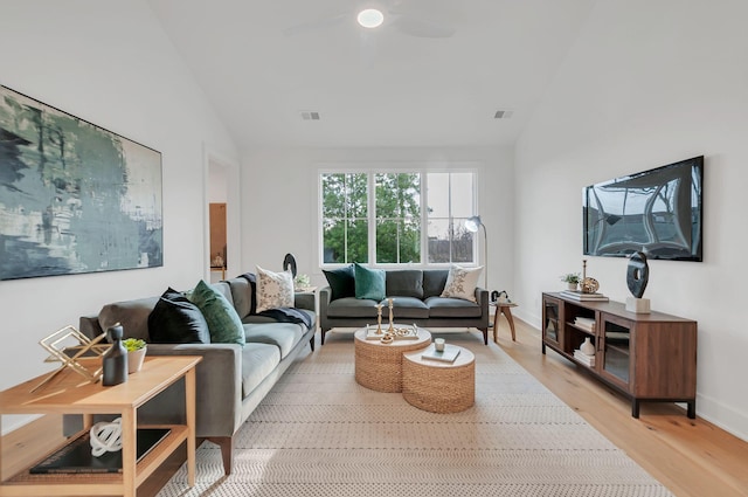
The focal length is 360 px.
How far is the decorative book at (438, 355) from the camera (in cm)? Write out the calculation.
Endpoints: (423, 351), (460, 355)
True span: about 27.1 cm
Span in the image = sqrt((460 - 423)^2 + (355 - 351)^2) = 37 px
Distance from the camera = focal length * true span / span in the image = 360 * 27.1 / 37 = 263.7 cm
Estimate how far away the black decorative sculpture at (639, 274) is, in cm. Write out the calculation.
Endpoints: (640, 251), (636, 298)
True span: about 34.6 cm
Span in the image = sqrt((640 - 636)^2 + (298 - 251)^2) = 47 px
Distance from the camera = focal length * true span / span in the image = 360 * 34.6 / 47 = 265.0 cm
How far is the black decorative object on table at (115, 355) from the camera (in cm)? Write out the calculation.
Endpoints: (115, 323), (115, 385)
True span: about 24.7 cm
Span in the image = 385 - 323 = 62 px
Distance from the camera = focal length * true span / span in the image = 360 * 24.7 / 62 = 143.4 cm
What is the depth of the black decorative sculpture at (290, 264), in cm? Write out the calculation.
Endpoints: (293, 255), (293, 277)
True span: about 27.9 cm
Span in the image = 277 - 255 = 22 px
Distance from the camera = focal length * true span / span in the image = 360 * 27.9 / 22 = 456.5 cm
